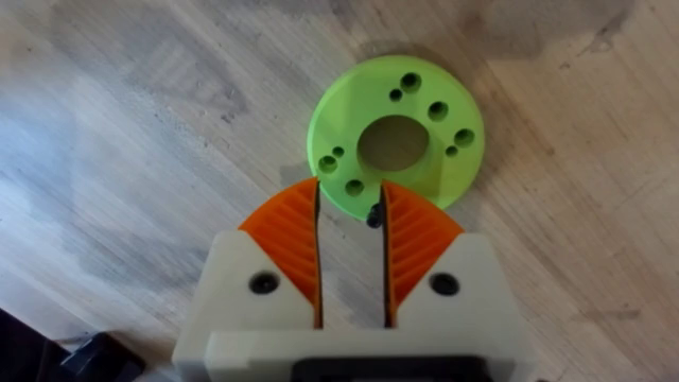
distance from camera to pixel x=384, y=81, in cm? 18.3 centimetres
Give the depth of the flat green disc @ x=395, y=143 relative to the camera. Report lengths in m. 0.218 metres
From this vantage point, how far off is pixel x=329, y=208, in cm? 23.5 centimetres
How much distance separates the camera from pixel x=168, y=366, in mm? 302 millimetres
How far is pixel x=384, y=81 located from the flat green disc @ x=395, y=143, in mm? 45 millimetres
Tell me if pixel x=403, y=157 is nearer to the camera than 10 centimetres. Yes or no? No
